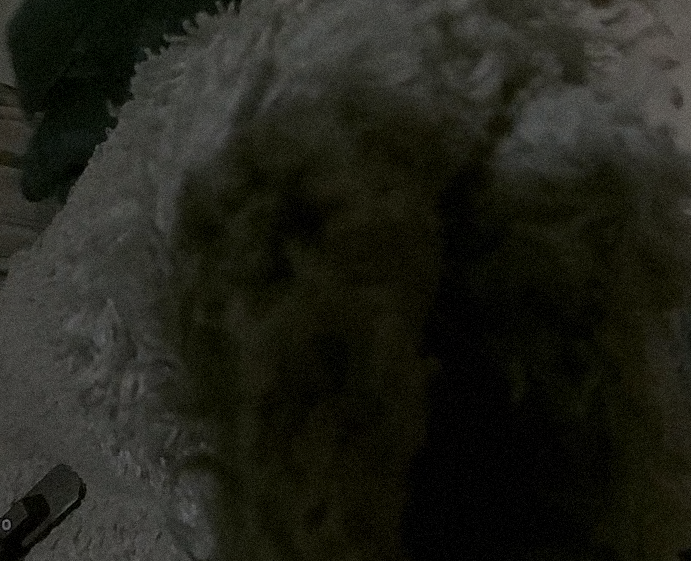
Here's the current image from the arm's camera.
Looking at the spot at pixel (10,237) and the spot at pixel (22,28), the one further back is the spot at pixel (10,237).
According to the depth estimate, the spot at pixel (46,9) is 84 centimetres from the camera.
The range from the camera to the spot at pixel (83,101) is 84 centimetres.
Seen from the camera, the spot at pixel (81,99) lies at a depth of 84 centimetres.
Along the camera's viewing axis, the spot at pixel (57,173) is 93 centimetres out.
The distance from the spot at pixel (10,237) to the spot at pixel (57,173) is 64 centimetres.
